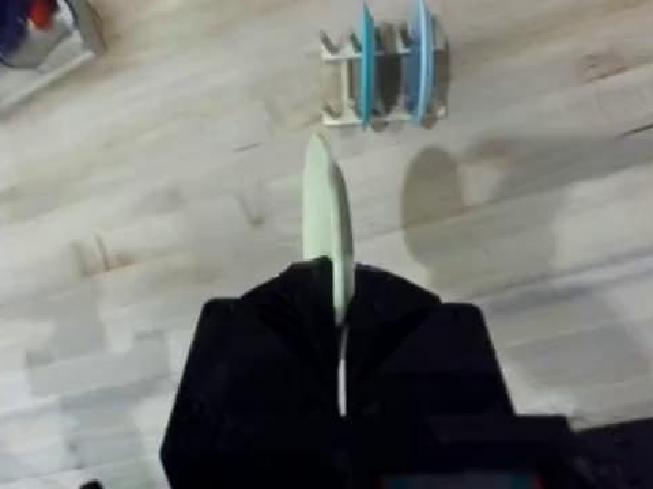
Operator: what is distance of the table seen at (603,245) to the camera
Answer in mm. Roughly is fine. Tell me briefly.
Robot: Roughly 483 mm.
Operator: the surface at (89,270) or the dish rack seen at (387,68) nearer to camera
Tell me briefly.
Robot: The dish rack seen at (387,68), it seems.
Operator: Can you estimate how far the table seen at (603,245) is from the dish rack seen at (387,68) in mm? Roughly is fine. Tell me briefly.
Robot: Best guess: 280 mm.
Operator: Please tell me whether the surface at (494,122) or the surface at (120,118) is farther from the camera. Tell me briefly.
Robot: Looks like the surface at (120,118).
Operator: Need depth of the surface at (389,128) from the camera. Answer in mm. Roughly is fine. Tell me briefly.
Robot: Looks like 522 mm.
